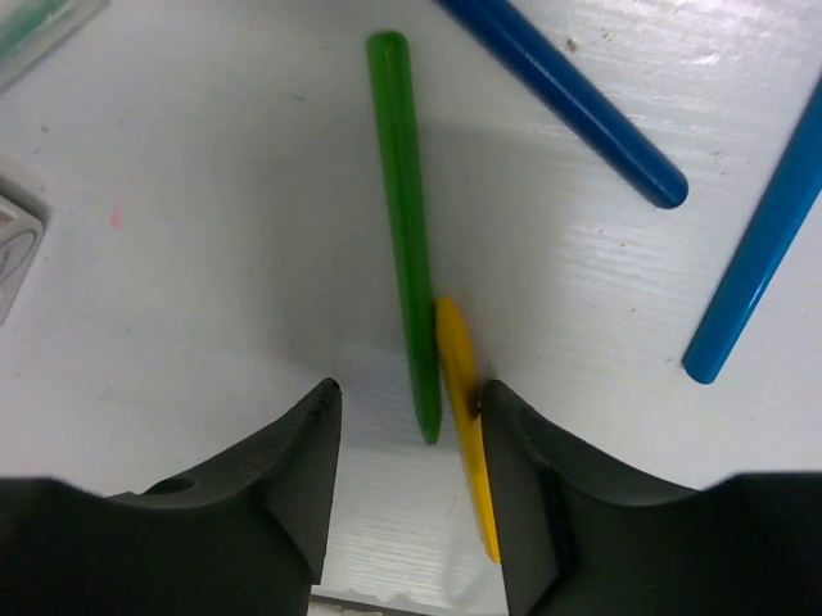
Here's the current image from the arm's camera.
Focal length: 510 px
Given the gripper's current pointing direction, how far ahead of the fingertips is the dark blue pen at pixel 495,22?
2 cm.

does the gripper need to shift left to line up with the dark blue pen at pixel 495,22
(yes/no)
No.

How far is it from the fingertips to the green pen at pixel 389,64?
9 cm.

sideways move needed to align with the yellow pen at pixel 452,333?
Right by 1 cm.

